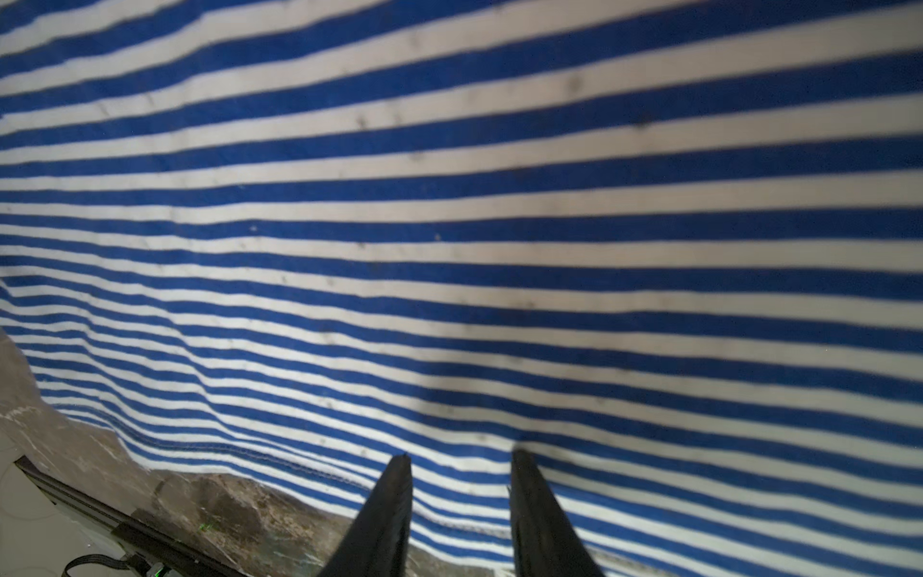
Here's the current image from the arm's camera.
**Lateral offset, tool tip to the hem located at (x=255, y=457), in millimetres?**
Should be 97 mm to the left.

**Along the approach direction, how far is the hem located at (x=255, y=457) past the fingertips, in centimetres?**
4 cm along the approach axis.

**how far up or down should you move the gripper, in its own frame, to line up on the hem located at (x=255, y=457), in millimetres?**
Shift 46 mm down.

